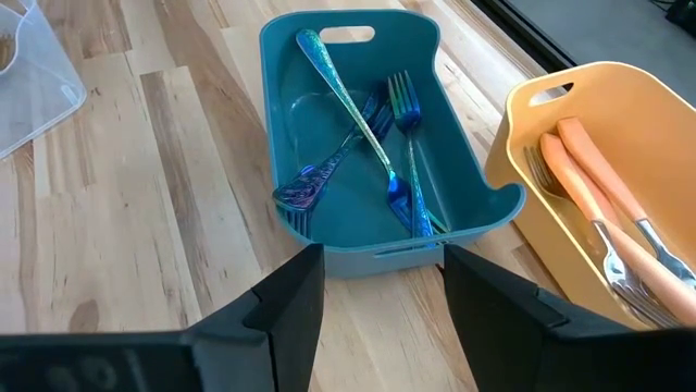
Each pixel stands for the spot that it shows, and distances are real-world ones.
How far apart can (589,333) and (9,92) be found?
35.8 cm

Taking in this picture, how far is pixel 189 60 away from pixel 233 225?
7.67 inches

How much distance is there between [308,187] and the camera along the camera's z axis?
0.199 metres

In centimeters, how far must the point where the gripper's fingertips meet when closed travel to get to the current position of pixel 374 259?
9.1

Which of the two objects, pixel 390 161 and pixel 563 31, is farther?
pixel 563 31

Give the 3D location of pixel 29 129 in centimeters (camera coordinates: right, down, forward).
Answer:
(-25.7, -5.2, 27.6)

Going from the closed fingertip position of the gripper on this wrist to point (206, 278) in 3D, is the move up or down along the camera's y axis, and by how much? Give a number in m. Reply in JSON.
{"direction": "down", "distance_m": 0.038}

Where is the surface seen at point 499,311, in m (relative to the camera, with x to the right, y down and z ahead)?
(0.030, 0.024, 0.072)

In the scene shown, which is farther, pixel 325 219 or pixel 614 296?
pixel 325 219

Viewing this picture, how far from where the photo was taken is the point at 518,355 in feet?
0.217

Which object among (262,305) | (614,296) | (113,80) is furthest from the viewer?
(113,80)

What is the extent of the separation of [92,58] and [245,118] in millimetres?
168

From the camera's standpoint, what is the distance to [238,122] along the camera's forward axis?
314 millimetres

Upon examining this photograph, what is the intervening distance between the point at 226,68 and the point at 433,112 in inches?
8.17

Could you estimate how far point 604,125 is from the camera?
307mm

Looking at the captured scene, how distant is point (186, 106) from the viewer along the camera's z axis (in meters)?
0.317

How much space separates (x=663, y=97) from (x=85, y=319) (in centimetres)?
43.6

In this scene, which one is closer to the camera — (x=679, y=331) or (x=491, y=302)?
(x=679, y=331)

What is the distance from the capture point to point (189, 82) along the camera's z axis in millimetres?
333

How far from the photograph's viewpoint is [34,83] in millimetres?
262

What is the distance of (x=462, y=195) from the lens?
0.870 ft

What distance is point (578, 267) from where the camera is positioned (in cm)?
22.6

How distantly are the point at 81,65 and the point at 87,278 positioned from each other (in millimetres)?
219

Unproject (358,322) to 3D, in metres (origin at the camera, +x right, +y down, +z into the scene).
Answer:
(0.002, 0.084, 0.233)

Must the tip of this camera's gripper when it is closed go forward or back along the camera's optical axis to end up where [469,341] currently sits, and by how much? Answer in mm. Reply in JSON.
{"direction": "back", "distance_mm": 23}

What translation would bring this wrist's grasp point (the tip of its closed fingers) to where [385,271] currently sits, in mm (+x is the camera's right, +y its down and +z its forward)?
(11, 34, 134)

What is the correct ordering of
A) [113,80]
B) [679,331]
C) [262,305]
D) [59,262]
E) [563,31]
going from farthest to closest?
[563,31], [113,80], [59,262], [262,305], [679,331]
